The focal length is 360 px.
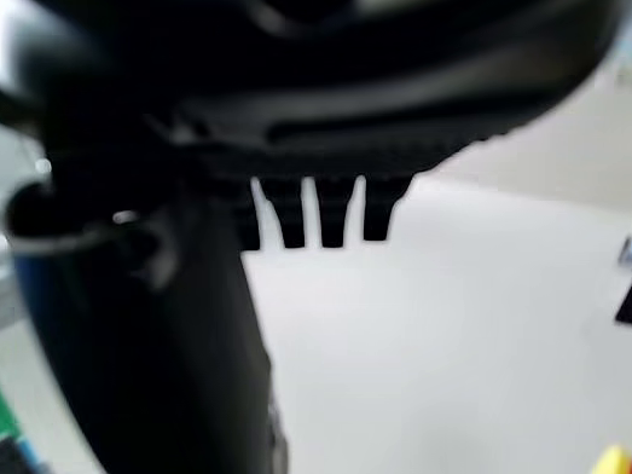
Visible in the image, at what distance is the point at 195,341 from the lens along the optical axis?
0.059m

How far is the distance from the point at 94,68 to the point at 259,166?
2.8 centimetres

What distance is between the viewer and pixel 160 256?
0.055m

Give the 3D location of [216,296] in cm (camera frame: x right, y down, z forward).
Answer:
(-1.7, 1.1, 6.4)

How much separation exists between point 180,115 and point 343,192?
0.351 feet

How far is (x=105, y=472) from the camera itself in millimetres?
60

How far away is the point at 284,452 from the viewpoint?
0.272 feet

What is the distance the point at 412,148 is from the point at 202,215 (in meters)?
0.039

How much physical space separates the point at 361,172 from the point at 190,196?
0.116ft

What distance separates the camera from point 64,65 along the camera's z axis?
50mm

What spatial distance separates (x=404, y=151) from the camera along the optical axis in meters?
0.068

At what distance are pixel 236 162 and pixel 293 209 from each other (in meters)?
0.080

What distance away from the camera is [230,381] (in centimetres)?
6.5

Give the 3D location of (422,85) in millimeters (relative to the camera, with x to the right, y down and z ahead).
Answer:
(15, -21, 51)

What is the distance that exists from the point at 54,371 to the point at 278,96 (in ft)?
0.172

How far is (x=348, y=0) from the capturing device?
4.5cm

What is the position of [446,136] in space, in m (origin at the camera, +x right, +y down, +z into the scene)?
(0.022, -0.017, 0.062)

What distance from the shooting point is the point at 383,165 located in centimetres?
7.4
